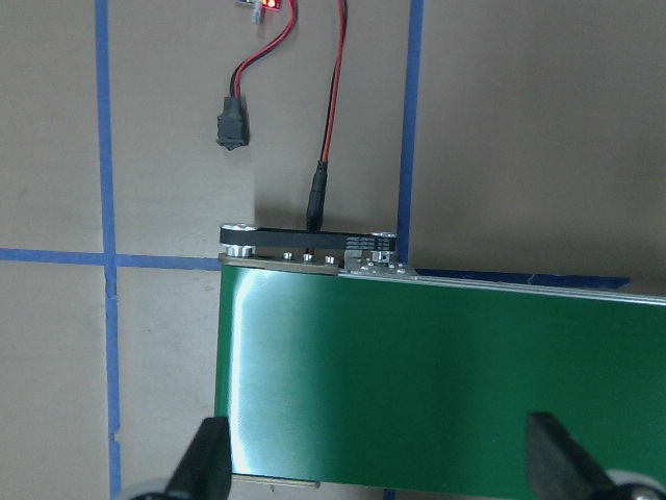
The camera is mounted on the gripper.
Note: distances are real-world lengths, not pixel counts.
Measured point to point, point (547, 182) and point (570, 80) are 8cm apart.
Measured point to point, point (165, 184) and point (346, 54) are 17cm apart.
Measured point to point, point (224, 30) and point (630, 118) are 32cm apart.
Judging by eye, point (630, 118) is 37cm from the camera.
The distance between the lens and point (165, 184) is 39cm.
The camera depth at point (570, 80) is 37cm.
In this image, the depth of point (547, 182) is roughly 38cm.
